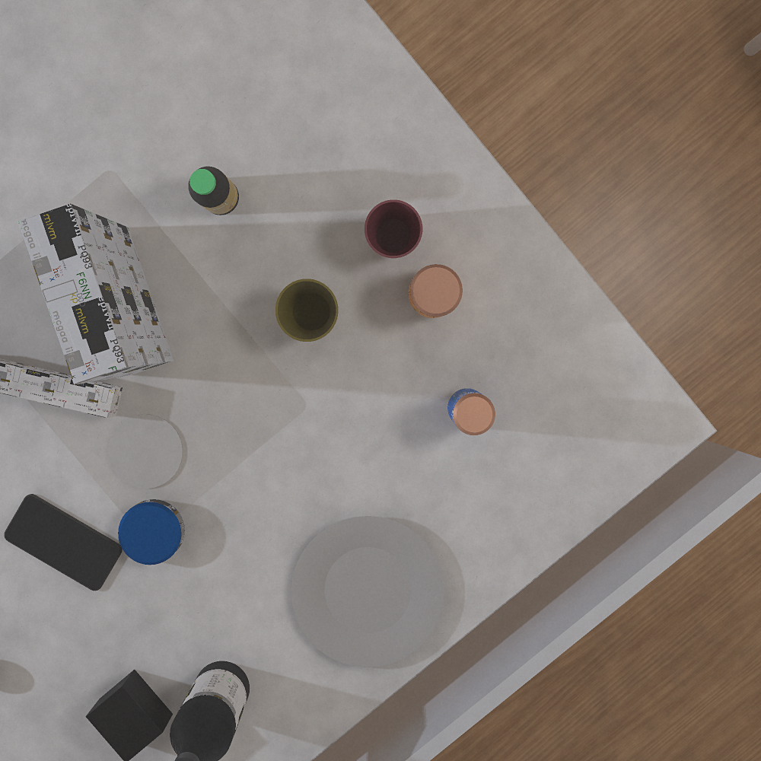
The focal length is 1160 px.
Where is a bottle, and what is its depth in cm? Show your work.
Location: (213, 190)
Endpoints: (200, 204), (226, 177)
Apparent size = sqrt((226 - 200)**2 + (204 - 177)**2) = 37 px
True size ~ 4.7 cm
Depth = focal length * true size / apparent size = 1160 * 4.7 / 37 = 147.4 cm
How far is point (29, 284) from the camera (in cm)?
157.6
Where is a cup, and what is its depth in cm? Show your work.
Location: (307, 310)
Endpoints: (307, 278), (307, 341)
Apparent size = 341 - 278 = 63 px
True size ~ 8.1 cm
Depth = focal length * true size / apparent size = 1160 * 8.1 / 63 = 149.1 cm
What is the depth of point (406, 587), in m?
1.588
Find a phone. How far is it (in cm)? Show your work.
Location: (62, 542)
Endpoints: (15, 514), (110, 570)
Apparent size = sqrt((110 - 15)**2 + (570 - 514)**2) = 110 px
True size ~ 15.0 cm
Depth = focal length * true size / apparent size = 1160 * 15.0 / 110 = 158.2 cm
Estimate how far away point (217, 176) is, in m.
1.439
